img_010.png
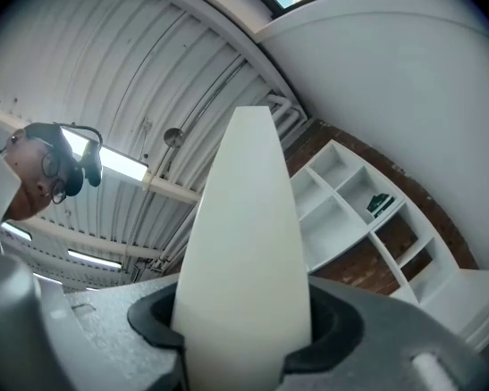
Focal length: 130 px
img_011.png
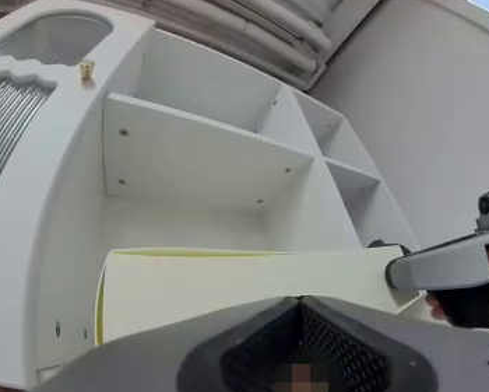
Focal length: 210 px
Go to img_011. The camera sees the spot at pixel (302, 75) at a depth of 1.2 m.
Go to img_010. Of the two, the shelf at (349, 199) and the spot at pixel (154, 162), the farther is the spot at pixel (154, 162).
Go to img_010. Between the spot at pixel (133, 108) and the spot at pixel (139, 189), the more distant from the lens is the spot at pixel (139, 189).
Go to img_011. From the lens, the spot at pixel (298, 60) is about 1.1 m away.
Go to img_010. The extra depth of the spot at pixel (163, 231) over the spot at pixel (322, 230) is 1.6 m.
